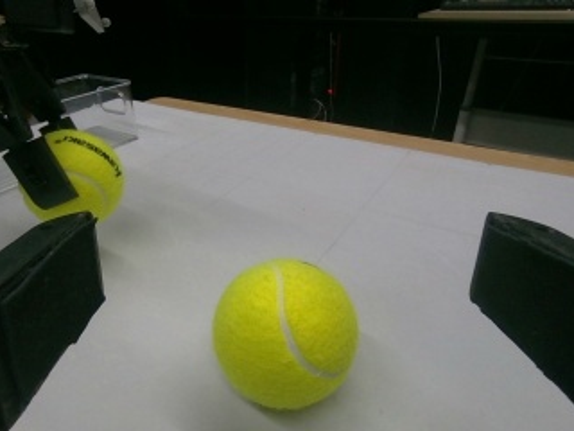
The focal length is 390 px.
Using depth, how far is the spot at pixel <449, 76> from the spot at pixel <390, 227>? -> The Euclidean distance from the spot at pixel <449, 76> to the spot at pixel <390, 227> measures 141.0 cm.
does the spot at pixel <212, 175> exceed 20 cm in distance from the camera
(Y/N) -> Y
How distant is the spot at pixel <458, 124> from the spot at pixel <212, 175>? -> The distance of the spot at pixel <212, 175> from the spot at pixel <458, 124> is about 141.0 cm.
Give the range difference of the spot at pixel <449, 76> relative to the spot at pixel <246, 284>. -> The additional distance from the camera to the spot at pixel <449, 76>, beyond the spot at pixel <246, 284>, is 134.7 cm.
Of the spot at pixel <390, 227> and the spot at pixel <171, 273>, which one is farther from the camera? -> Between the spot at pixel <171, 273> and the spot at pixel <390, 227>, the more distant from the lens is the spot at pixel <390, 227>.
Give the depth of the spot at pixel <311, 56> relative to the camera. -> By my estimate, the spot at pixel <311, 56> is 182.1 cm from the camera.
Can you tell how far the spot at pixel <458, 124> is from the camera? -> In this image, the depth of the spot at pixel <458, 124> is roughly 156.2 cm.
